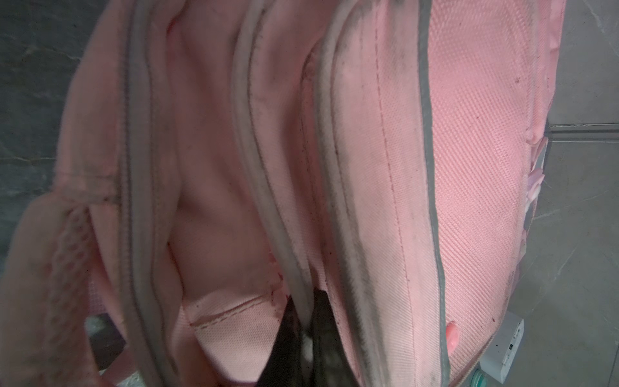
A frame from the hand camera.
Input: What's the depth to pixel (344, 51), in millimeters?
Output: 62 millimeters
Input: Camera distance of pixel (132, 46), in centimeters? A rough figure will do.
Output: 7 centimeters
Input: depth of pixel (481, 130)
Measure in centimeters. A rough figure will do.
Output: 10 centimeters
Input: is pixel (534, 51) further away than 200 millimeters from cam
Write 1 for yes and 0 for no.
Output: 0
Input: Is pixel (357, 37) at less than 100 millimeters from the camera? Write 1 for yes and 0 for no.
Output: 1
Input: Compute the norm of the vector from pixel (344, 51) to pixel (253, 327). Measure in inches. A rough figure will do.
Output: 4 inches
